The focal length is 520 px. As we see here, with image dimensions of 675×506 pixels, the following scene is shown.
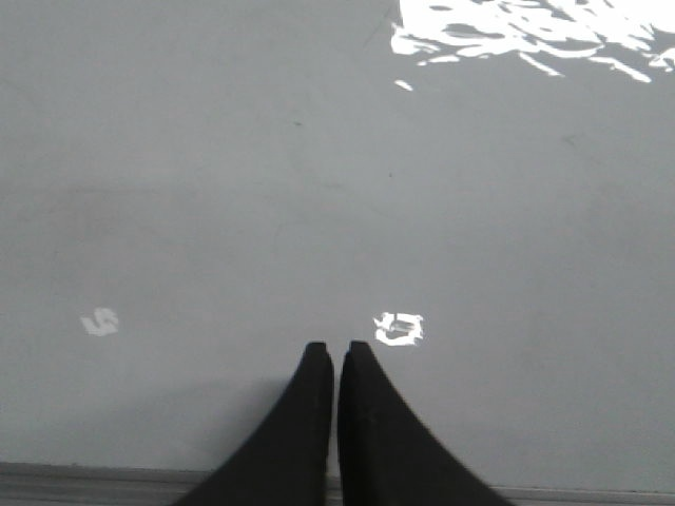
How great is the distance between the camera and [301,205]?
145 millimetres

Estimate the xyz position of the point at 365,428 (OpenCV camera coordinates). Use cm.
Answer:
(0.4, 3.0, 7.9)

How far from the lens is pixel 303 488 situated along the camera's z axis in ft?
0.208

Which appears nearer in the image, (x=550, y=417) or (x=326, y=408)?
(x=326, y=408)

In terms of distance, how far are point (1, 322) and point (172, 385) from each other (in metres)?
0.047

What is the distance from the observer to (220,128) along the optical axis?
14.6 centimetres

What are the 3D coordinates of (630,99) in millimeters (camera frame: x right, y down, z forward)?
(85, -39, 153)

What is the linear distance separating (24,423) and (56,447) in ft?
0.034

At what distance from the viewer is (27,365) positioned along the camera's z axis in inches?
5.34

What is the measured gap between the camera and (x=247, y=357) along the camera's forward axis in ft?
0.459

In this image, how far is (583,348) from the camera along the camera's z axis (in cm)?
14.2

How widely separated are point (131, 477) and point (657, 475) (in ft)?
0.453

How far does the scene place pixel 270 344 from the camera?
0.462 ft

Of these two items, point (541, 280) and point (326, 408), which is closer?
point (326, 408)

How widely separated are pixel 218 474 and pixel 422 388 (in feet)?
0.280

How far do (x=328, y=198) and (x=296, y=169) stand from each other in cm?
1.2

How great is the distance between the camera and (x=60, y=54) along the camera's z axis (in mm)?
146

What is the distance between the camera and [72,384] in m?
0.136

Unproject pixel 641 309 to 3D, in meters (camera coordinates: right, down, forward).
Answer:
(0.082, 0.021, 0.143)

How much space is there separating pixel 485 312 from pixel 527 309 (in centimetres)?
1.2
